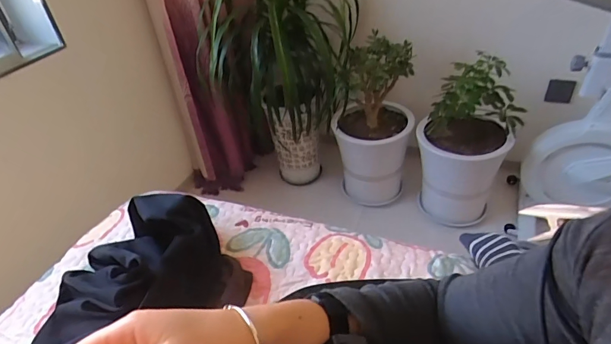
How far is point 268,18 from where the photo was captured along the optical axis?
1386mm

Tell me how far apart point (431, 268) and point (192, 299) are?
435mm

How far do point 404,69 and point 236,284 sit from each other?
1.116 m

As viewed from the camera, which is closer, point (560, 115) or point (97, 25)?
point (97, 25)

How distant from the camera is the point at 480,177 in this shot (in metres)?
1.463

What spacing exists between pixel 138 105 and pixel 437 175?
121.7cm

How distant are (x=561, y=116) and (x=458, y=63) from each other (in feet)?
1.679

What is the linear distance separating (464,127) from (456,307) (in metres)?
1.288

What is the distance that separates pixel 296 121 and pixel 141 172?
2.354 ft

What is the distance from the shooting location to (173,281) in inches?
25.92

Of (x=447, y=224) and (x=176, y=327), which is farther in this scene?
(x=447, y=224)

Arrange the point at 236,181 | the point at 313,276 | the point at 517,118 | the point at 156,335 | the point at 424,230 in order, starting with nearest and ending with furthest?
the point at 156,335 < the point at 313,276 < the point at 517,118 < the point at 424,230 < the point at 236,181

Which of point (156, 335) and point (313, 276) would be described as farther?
point (313, 276)

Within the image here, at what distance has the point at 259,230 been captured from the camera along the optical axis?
34.04 inches

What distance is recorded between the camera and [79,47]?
1.419 m

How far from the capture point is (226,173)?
1.853 metres

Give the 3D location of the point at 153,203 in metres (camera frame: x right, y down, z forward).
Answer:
(-0.307, 0.063, 0.805)

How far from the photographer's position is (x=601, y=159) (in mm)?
1327

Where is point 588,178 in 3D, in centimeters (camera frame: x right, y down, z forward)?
(97.5, 2.4, 137.5)

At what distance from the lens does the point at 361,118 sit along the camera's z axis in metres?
1.761

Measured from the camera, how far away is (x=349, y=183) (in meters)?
1.697

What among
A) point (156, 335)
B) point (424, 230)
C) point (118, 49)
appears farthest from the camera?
point (424, 230)

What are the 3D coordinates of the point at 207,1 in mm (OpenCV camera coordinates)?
(-347, -601, 1410)
